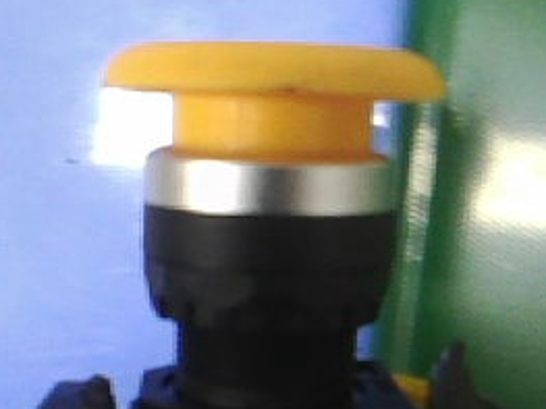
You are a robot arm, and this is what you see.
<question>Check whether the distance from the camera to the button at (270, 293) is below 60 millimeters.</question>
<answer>nope</answer>
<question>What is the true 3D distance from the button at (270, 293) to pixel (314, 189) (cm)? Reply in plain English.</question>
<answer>In the real scene, the button at (270, 293) and pixel (314, 189) are separated by 1.2 centimeters, point to point.</answer>
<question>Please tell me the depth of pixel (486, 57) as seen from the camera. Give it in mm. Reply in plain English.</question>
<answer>The camera is separated from pixel (486, 57) by 182 millimeters.</answer>
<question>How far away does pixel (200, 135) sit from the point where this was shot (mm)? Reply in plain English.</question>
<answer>In this image, the depth of pixel (200, 135) is roughly 115 millimeters.</answer>
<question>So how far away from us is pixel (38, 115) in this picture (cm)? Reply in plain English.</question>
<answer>The range from the camera to pixel (38, 115) is 25.5 centimeters.</answer>
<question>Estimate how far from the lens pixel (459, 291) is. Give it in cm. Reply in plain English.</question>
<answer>The camera sees pixel (459, 291) at a depth of 18.4 centimeters.</answer>
